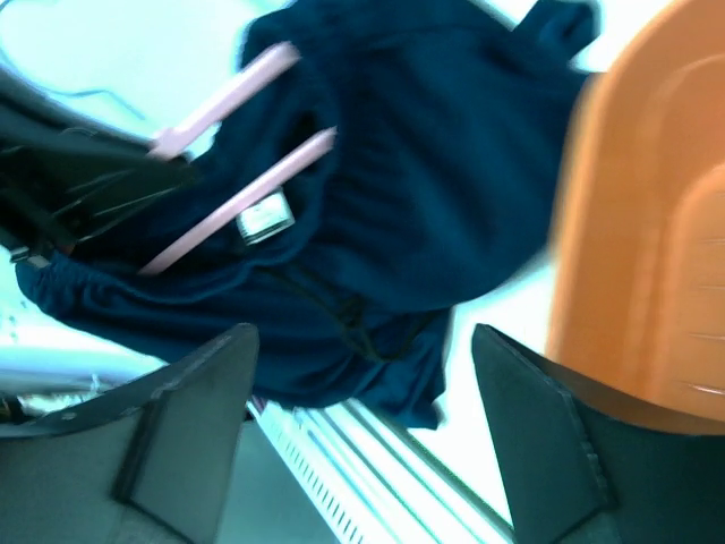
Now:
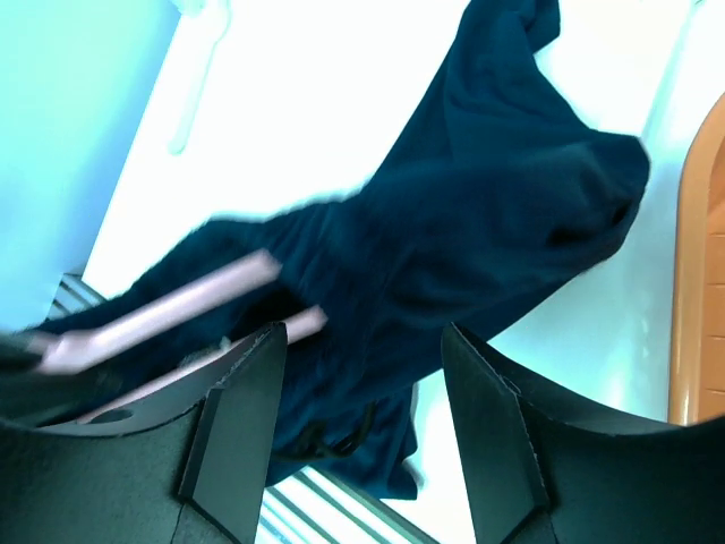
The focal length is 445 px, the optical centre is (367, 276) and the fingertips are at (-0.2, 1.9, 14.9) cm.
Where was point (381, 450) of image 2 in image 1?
[411, 386]
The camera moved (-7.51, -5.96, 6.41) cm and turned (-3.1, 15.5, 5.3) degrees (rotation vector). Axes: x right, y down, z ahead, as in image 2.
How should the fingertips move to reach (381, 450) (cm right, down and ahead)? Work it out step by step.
In image 1: (411, 386)
Lens distortion: small
With the camera's turn undone = (411, 386) rotated by (3.1, -15.5, -5.3) degrees = (299, 362)
Disparity in y = 362 - 450 = -88 px
Pixels from centre = 362 - 276 = 86 px
Depth = (focal length * move down - pixels from centre * move ahead) / disparity = (445 * (-5.96) - 86 * 6.41) / (-88) = (-2652.2 - 551.26) / (-88) = -3203.46 / (-88) = 36.4 cm
Right of the camera = (x - centre x) * depth / focal length = (381 - 367) * 36.4 / 445 = 1.1 cm
Down from the camera = (y - centre y) * depth / focal length = (450 - 276) * 36.4 / 445 = 14.2 cm
From the fingertips = (right, down, depth) - fingertips = (1.1, 14.2, 36.4) - (-0.2, 1.9, 14.9) = (1.3, 12.3, 21.5) cm
Would the fingertips close on that exact spot? no
